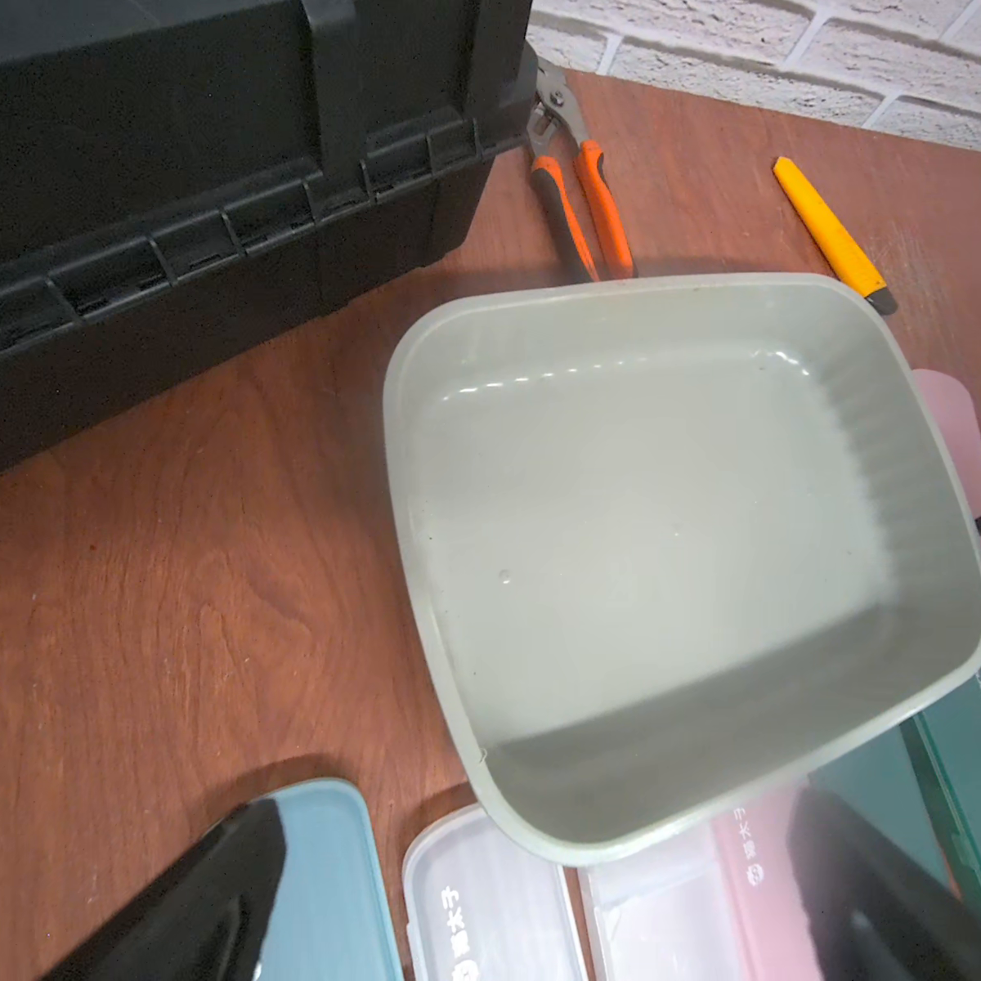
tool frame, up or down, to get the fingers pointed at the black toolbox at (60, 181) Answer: up
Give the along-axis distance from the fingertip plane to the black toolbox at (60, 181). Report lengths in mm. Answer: 123 millimetres
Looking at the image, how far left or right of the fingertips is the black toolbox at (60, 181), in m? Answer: left by 0.143 metres
